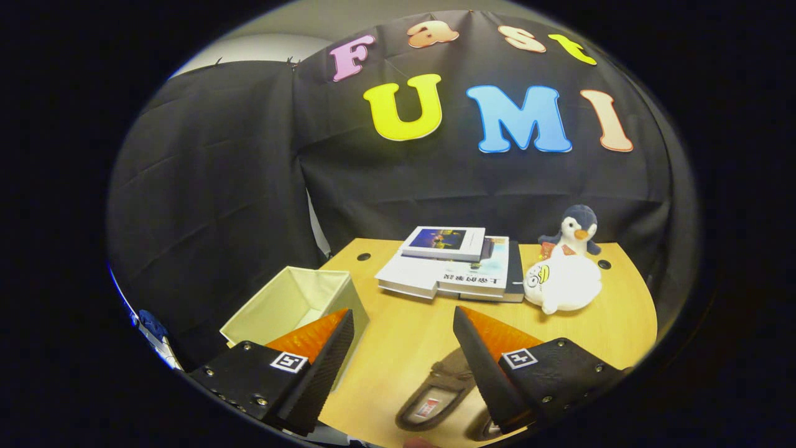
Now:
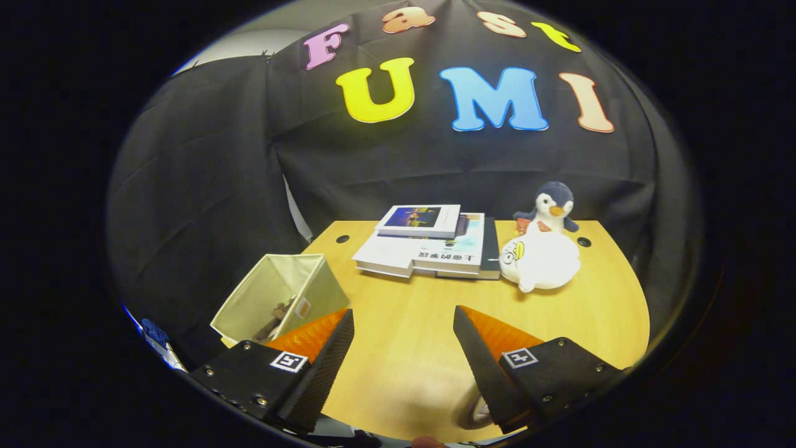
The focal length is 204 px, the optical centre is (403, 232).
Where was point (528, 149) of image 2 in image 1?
[552, 171]
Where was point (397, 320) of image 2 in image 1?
[417, 341]
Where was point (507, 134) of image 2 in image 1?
[532, 156]
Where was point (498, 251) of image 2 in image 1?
[522, 275]
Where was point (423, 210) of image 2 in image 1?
[448, 232]
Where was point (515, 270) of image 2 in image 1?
[540, 293]
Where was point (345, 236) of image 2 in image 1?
[366, 254]
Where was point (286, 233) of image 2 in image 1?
[306, 246]
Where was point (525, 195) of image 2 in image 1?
[550, 218]
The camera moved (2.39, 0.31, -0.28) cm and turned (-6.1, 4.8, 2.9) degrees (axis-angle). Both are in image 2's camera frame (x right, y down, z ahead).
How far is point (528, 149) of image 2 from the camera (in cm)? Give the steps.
Same point in image 1: (552, 171)
Lens distortion: too large to triangulate
Depth by eye ≈ 56.2 cm
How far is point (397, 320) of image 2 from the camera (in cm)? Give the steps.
Same point in image 1: (417, 341)
Lens distortion: too large to triangulate
Depth by eye ≈ 40.0 cm
